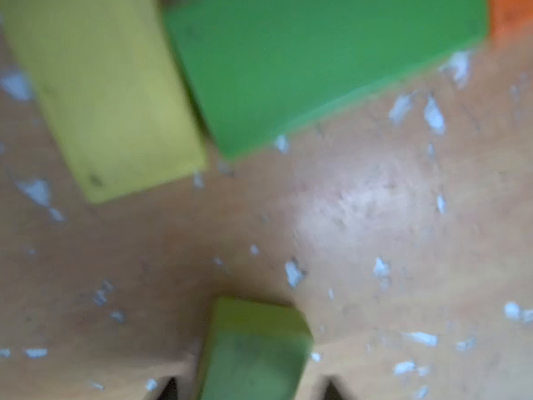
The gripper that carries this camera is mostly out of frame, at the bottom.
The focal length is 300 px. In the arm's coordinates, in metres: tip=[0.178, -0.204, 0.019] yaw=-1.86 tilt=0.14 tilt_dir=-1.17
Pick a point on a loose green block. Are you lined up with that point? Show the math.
Loose green block: at (246, 391)
Spot straight below the gripper: (244, 392)
Gap right in the picture ≈ -0.001 m
Gap up in the picture ≈ 0.009 m
Picture right, in the arm's axes = (cos(yaw), sin(yaw)) = (cos(-1.86), sin(-1.86)) = (-0.285, -0.958)
Picture up, in the arm's axes = (-sin(yaw), cos(yaw)) = (0.958, -0.285)
Move = gap right × picture right + gap up × picture up = -0.001 × (-0.285, -0.958) + 0.009 × (0.958, -0.285) = (0.009, -0.002) m
Target = tip + move = (0.178, -0.204) + (0.009, -0.002) = (0.187, -0.206) m
Length of the move = √(0.009² + (-0.002)²) = 0.009 m
Lined up (within 0.02 m)? 0.009 < 0.02, so yes
